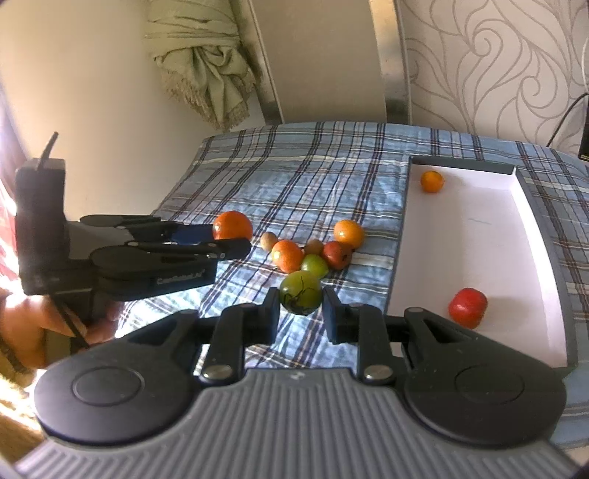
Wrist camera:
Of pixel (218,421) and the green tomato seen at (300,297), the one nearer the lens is pixel (218,421).
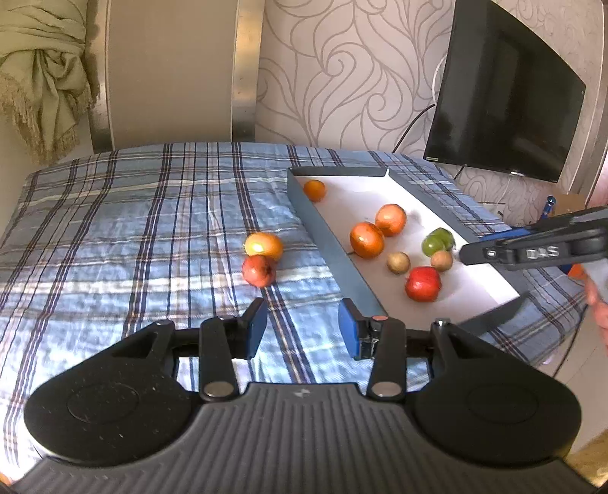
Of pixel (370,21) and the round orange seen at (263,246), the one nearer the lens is the round orange seen at (263,246).
